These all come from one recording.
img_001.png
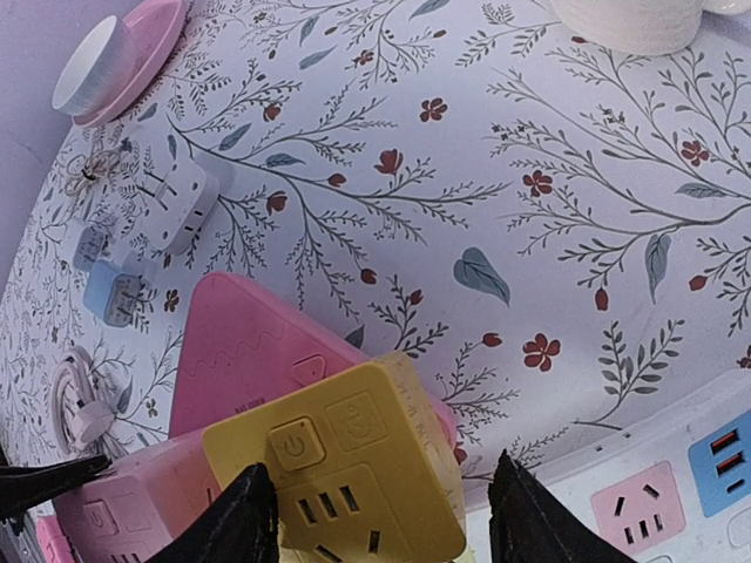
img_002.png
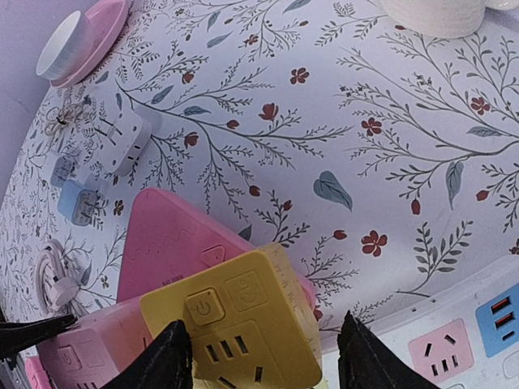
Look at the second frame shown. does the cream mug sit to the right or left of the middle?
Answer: right
